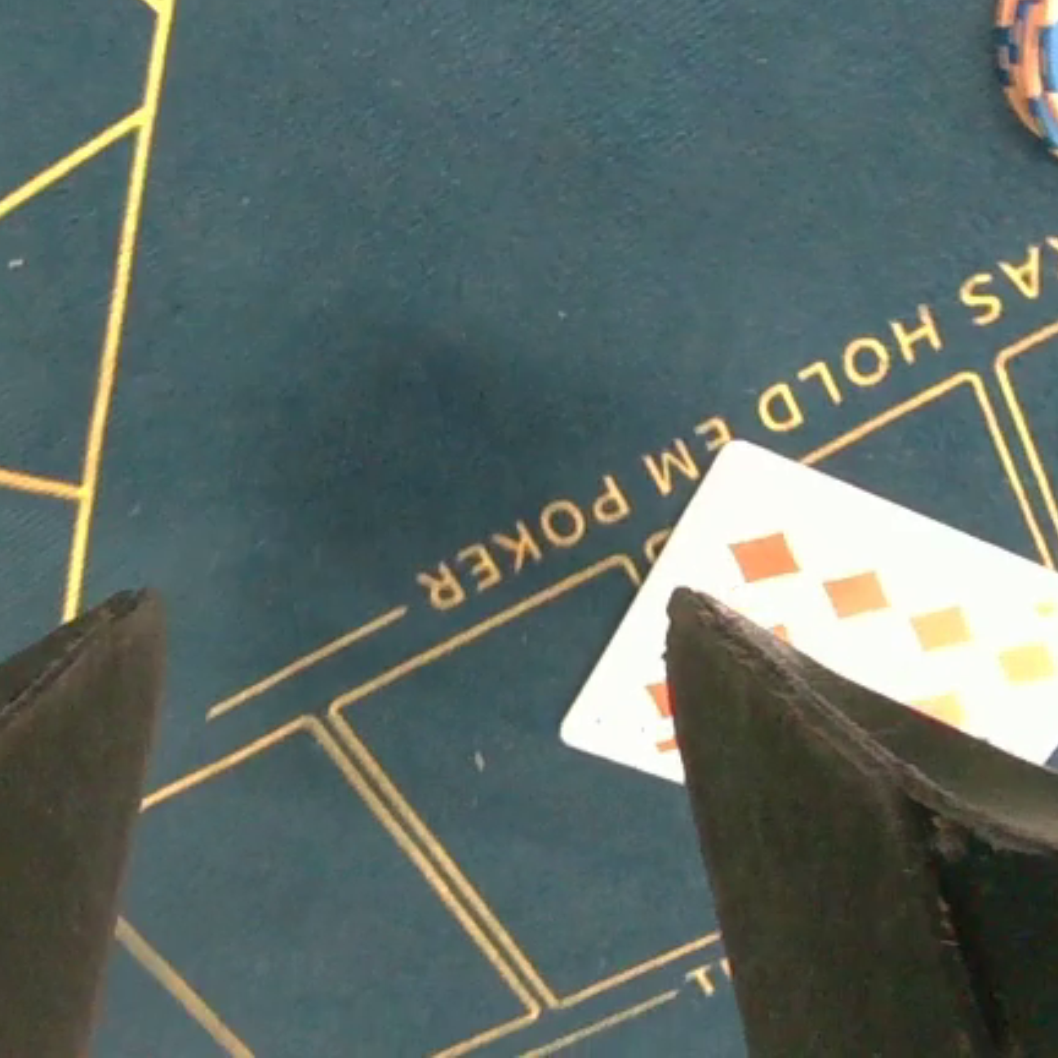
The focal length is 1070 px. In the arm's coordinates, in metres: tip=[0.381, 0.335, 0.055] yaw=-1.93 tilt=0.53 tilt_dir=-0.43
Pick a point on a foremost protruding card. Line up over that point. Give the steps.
Foremost protruding card: pixel (946, 623)
Where the gripper would land: (401, 582)
Offset right in the picture ≈ 0.096 m
Offset up in the picture ≈ -0.009 m
Picture right, in the arm's axes = (cos(yaw), sin(yaw)) = (cos(-1.93), sin(-1.93)) = (-0.352, -0.936)
Picture up, in the arm's axes = (-sin(yaw), cos(yaw)) = (0.936, -0.352)
Move = offset right × picture right + offset up × picture up = 0.096 × (-0.352, -0.936) + (-0.009) × (0.936, -0.352) = (-0.042, -0.087) m
Goal = tip + move = (0.381, 0.335) + (-0.042, -0.087) = (0.339, 0.248) m
Length of the move = √((-0.042)² + (-0.087)²) = 0.097 m
Already lined up (within 0.02 m)? 0.097 ≥ 0.02, so no
